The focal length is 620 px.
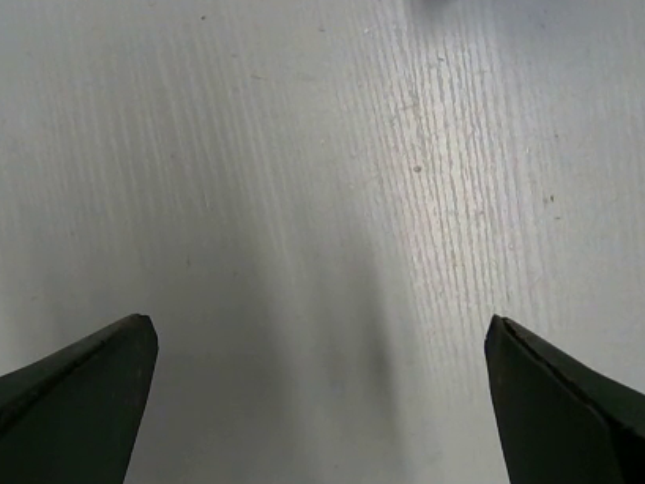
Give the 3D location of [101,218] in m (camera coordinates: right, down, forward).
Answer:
(-0.086, -0.009, 0.244)

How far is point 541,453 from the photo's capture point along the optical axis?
4.27 inches

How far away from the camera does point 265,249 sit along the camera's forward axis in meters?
0.243

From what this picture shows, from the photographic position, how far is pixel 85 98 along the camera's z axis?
241mm

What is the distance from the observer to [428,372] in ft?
0.804

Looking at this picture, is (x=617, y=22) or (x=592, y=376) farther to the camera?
(x=617, y=22)

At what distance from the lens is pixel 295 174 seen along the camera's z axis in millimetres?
242

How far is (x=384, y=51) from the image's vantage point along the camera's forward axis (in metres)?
0.238

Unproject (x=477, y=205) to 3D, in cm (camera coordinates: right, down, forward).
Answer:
(6.1, -1.4, 24.1)

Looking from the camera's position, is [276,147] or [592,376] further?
[276,147]

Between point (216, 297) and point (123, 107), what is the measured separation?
0.266 feet

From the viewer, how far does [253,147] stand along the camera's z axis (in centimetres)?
24.1

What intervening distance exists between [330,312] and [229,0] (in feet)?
0.413

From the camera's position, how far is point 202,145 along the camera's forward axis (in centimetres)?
24.2

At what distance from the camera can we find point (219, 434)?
248 millimetres

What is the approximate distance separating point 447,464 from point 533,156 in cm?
12.8

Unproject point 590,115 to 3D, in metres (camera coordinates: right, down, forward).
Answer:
(0.105, -0.049, 0.238)

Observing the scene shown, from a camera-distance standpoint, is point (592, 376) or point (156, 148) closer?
point (592, 376)

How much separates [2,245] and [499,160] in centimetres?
19.7

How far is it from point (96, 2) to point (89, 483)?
0.620 feet

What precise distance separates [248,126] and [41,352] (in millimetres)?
122
